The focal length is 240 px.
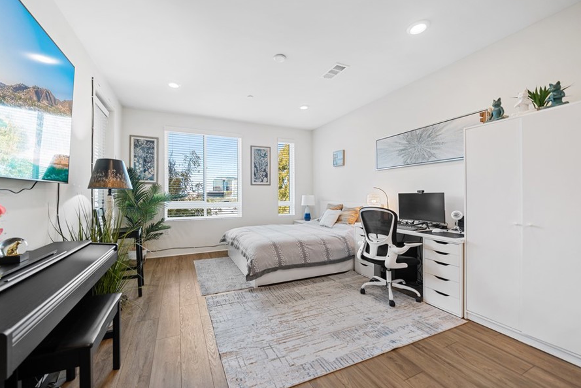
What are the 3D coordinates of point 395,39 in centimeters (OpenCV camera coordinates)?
(104, -154, 245)

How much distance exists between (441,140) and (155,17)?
3.31 metres

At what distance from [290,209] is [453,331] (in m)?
3.94

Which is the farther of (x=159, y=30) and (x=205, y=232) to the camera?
(x=205, y=232)

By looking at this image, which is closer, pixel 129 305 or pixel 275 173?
pixel 129 305

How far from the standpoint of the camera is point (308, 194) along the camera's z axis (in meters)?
5.89

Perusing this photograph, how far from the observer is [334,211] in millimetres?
4517

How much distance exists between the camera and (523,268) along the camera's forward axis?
6.54ft

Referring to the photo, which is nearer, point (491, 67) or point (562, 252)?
point (562, 252)

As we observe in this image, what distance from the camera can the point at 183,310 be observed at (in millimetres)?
2390

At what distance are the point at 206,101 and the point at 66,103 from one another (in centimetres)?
234

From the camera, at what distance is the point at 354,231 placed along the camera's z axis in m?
3.75

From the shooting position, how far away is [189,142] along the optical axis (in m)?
4.68

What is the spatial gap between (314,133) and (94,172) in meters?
4.61

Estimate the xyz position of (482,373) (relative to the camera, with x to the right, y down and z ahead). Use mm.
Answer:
(1254, 1181, 1648)

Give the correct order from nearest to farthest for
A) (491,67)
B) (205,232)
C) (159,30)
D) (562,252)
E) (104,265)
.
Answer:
1. (104,265)
2. (562,252)
3. (159,30)
4. (491,67)
5. (205,232)

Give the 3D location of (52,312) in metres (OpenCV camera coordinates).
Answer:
(-0.91, 0.45, 0.87)

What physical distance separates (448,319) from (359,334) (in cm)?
95

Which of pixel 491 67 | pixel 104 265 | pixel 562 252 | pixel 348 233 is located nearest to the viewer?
pixel 104 265

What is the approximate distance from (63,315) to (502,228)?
9.81 ft

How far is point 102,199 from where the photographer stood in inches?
127

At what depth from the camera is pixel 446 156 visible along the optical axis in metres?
2.98

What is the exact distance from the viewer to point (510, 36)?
2464 millimetres
